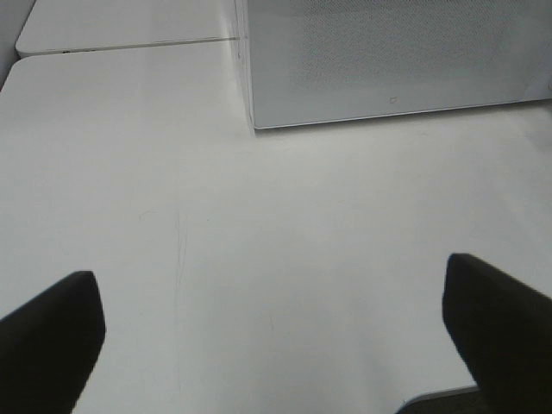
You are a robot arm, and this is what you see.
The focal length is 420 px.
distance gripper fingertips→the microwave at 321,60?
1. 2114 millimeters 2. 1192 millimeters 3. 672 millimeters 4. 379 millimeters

4. 379 millimeters

